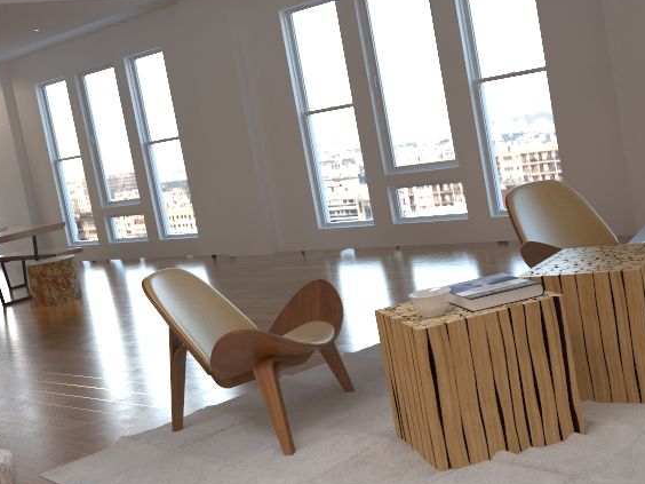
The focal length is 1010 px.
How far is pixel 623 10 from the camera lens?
7065 mm

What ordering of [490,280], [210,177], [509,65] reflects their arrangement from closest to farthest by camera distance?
[490,280] < [509,65] < [210,177]

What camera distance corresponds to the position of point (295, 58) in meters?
9.74

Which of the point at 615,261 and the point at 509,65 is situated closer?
the point at 615,261

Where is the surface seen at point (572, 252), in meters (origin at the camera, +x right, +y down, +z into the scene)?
(1.07, 0.04, 4.35)

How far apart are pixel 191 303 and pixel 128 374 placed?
1611 mm

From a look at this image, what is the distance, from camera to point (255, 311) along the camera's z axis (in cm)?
724

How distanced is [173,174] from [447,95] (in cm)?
411

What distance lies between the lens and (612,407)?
386 cm

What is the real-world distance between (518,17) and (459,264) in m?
2.02

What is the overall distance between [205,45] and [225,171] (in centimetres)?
130

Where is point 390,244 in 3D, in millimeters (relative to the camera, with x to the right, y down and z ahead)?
(621, 20, 9260)

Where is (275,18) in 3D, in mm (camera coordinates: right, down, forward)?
(-454, -2137, 9678)

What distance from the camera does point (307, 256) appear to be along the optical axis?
31.5 feet

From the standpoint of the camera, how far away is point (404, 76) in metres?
8.82

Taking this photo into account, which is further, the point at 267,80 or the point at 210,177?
the point at 210,177

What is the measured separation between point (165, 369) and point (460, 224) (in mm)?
3533

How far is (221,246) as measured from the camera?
1102 cm

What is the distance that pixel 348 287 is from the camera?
7.53 meters

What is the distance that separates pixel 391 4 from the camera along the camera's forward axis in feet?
28.7

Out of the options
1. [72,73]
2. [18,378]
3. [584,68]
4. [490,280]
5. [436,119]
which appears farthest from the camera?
[72,73]

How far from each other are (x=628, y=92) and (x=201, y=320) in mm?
4045

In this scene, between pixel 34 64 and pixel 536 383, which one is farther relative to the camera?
pixel 34 64
